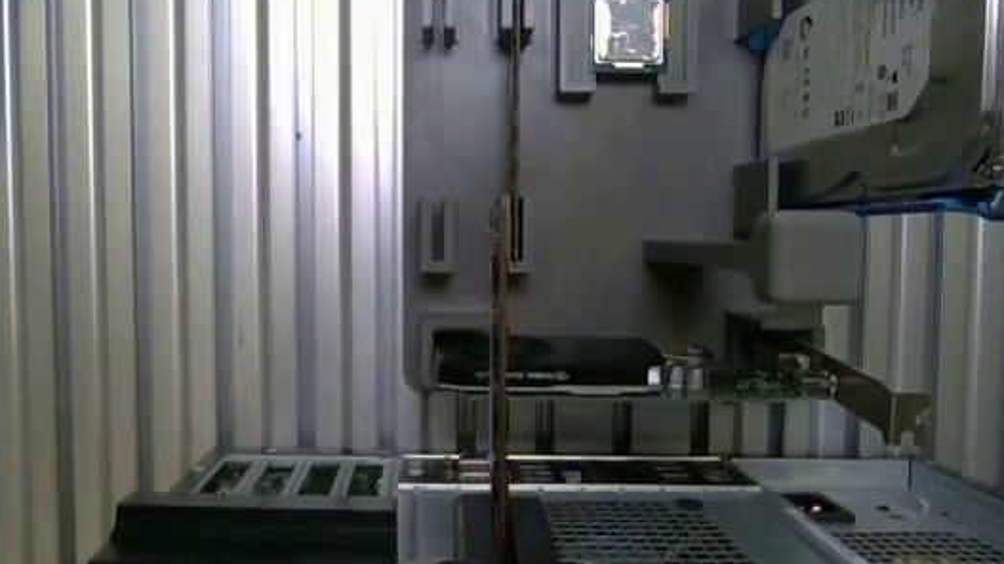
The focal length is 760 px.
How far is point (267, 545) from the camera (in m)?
0.229
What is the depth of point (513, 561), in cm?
13.1
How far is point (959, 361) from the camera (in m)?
0.382
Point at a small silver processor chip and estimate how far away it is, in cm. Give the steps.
Location: (627, 20)
Opposite edges: (593, 33), (665, 33)
Size in pixels = 665 − 593 = 72 px
Physical size ≈ 3.4 cm
Distance from the camera = focal length × physical size ÷ size in pixels = 760 × 3.4 ÷ 72 = 35.9 cm
